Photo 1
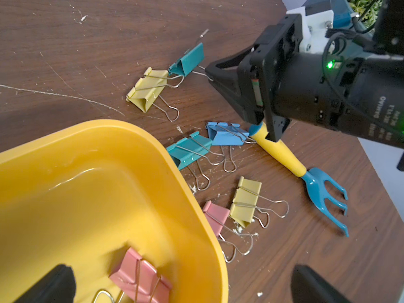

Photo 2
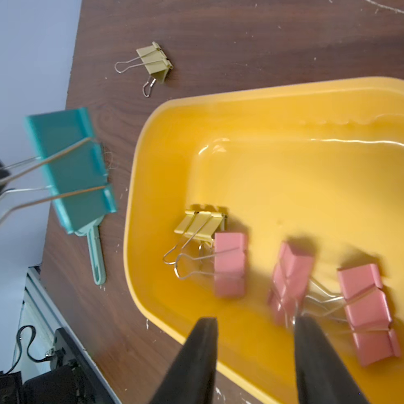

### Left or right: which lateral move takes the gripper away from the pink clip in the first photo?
right

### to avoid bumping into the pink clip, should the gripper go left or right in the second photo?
left

